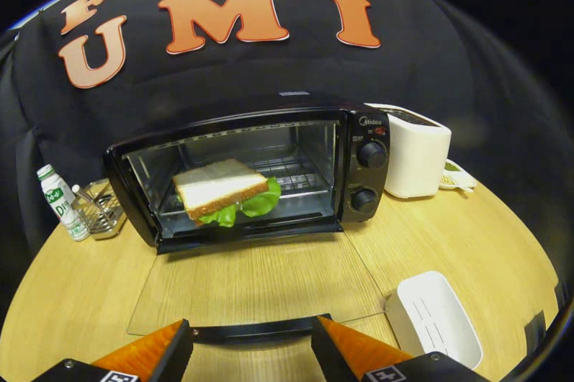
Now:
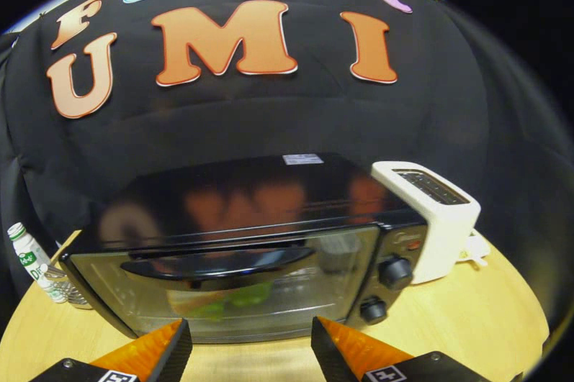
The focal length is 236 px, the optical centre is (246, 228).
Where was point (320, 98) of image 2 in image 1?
[311, 59]
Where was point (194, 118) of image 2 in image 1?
[201, 78]
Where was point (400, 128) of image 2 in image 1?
[387, 85]
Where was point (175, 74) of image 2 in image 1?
[182, 44]
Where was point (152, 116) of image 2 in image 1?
[163, 79]
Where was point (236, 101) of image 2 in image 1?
[237, 63]
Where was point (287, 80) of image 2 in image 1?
[280, 46]
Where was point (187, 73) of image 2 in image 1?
[193, 42]
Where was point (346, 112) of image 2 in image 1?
[335, 70]
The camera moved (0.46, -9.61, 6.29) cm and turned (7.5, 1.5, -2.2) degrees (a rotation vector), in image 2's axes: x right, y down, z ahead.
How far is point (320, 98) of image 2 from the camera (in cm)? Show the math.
Same point in image 1: (311, 59)
Lens distortion: too large to triangulate
Estimated depth ≈ 46.3 cm
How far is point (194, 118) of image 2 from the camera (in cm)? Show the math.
Same point in image 1: (201, 78)
Lens distortion: too large to triangulate
Estimated depth ≈ 49.2 cm
